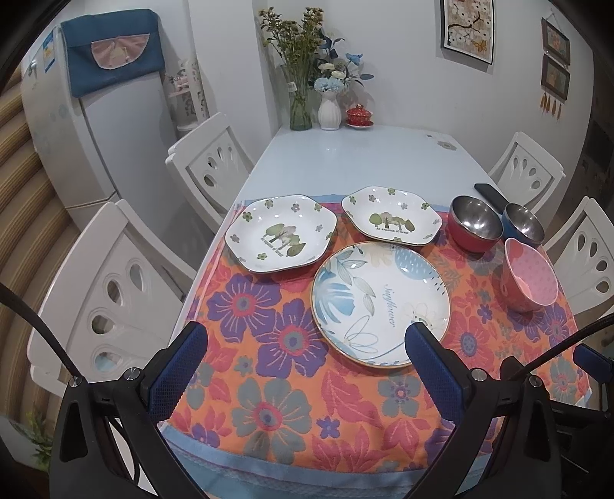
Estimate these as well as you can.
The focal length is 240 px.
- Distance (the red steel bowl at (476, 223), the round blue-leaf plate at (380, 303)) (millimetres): 277
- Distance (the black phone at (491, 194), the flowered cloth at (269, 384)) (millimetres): 704
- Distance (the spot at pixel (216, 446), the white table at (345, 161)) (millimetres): 701
